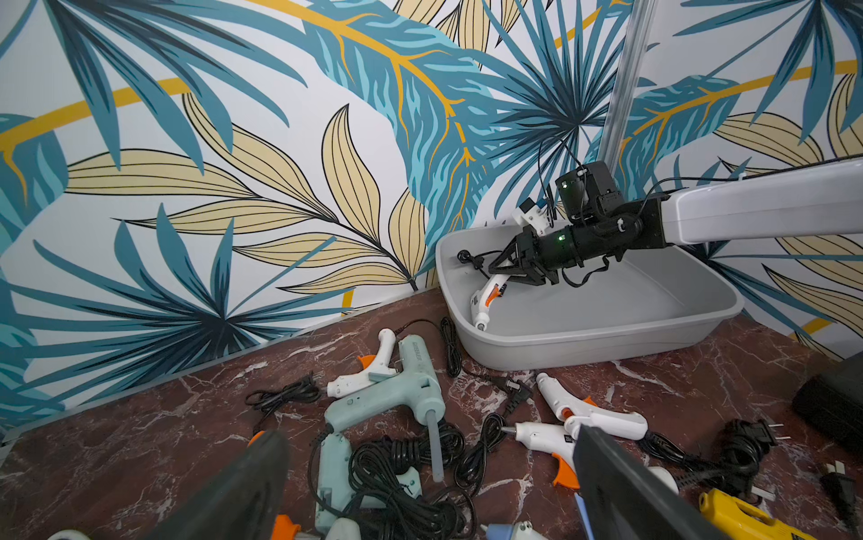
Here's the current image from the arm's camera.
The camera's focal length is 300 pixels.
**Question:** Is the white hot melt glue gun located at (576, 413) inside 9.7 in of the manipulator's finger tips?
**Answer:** No

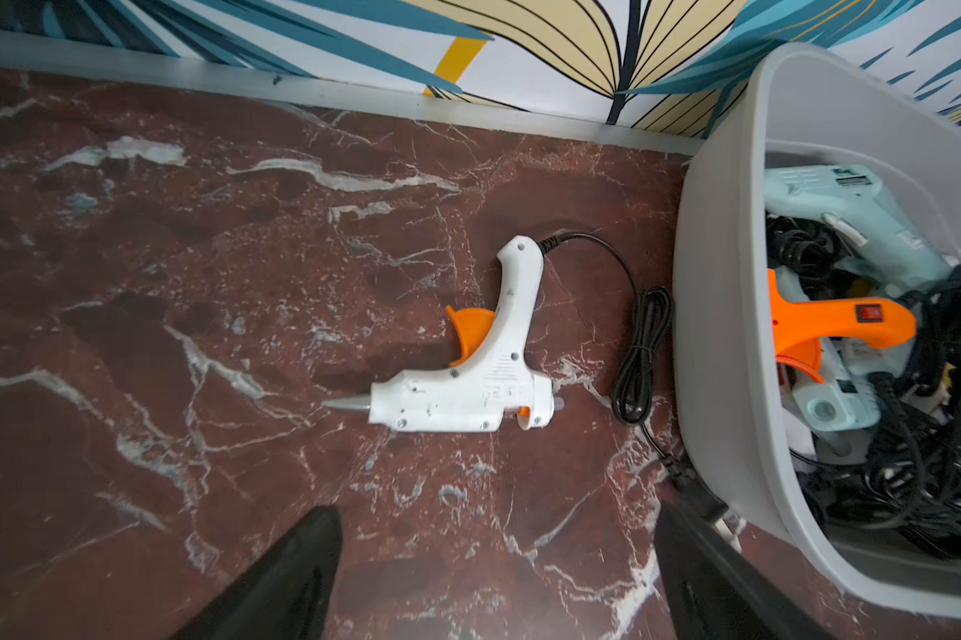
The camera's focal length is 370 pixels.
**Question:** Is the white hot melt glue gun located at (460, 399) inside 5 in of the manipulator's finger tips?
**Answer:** Yes

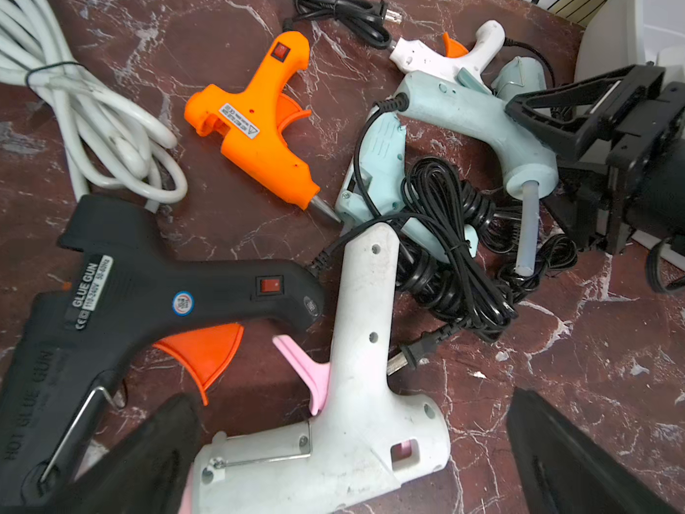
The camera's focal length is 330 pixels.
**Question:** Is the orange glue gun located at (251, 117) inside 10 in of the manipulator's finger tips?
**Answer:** Yes

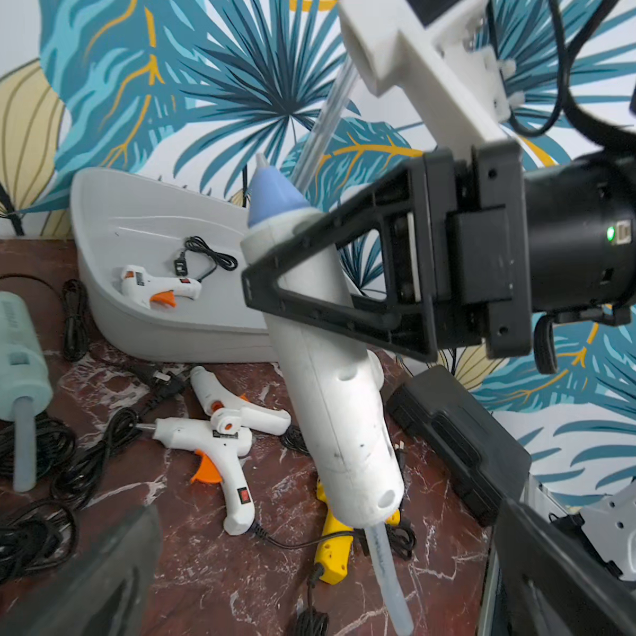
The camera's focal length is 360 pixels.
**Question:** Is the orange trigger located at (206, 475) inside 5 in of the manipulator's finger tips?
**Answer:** No

